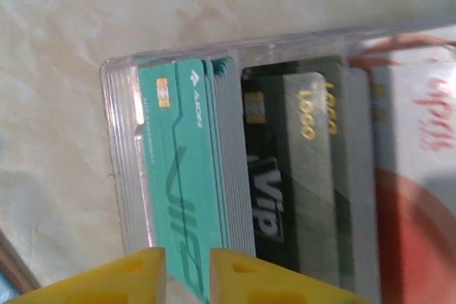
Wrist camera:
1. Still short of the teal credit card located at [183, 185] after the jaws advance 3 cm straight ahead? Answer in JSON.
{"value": true}
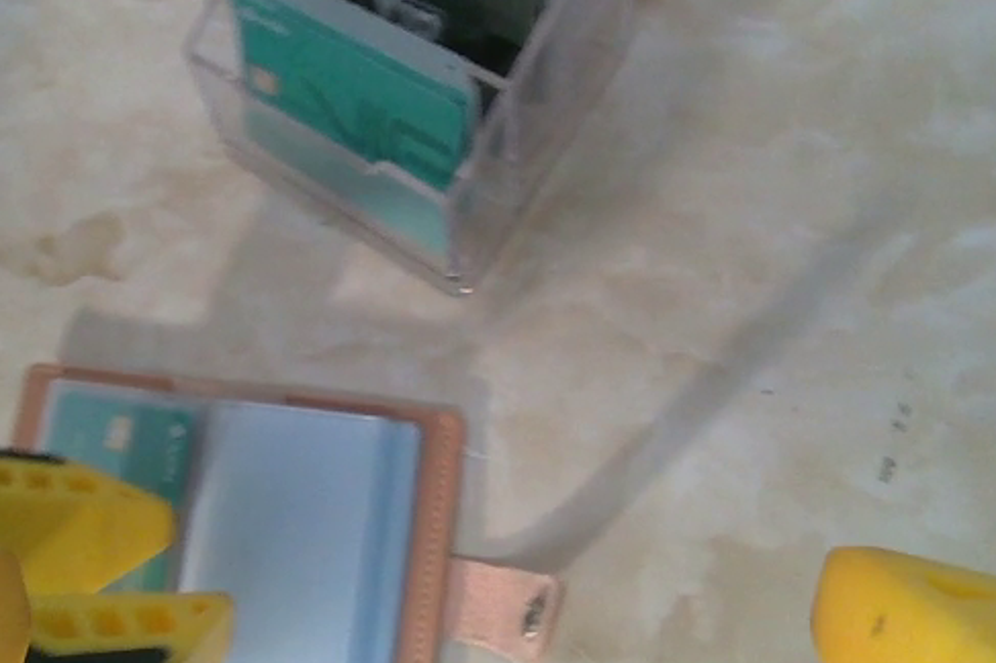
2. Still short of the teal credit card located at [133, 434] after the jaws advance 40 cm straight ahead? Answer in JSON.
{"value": false}
